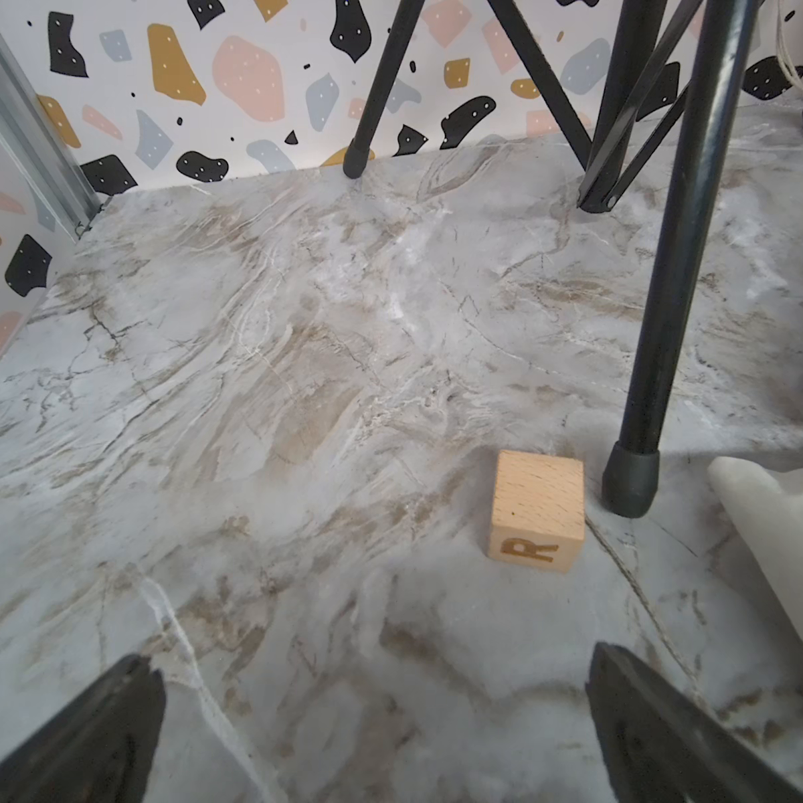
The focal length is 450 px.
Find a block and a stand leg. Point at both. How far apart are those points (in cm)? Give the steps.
Block: at (537, 520), depth ≈ 15.1 cm
Stand leg: at (630, 480), depth ≈ 16.1 cm
Offset across the image ≈ 3.9 cm
Depth offset = 16.1 - 15.1 = 1.0 cm
Distance = sqrt(offset across the image^2 + depth offset^2) = sqrt(3.9^2 + 1.0^2) = 4.0 cm
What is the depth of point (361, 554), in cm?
18.3
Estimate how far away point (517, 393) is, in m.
0.218
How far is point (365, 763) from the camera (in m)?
0.143
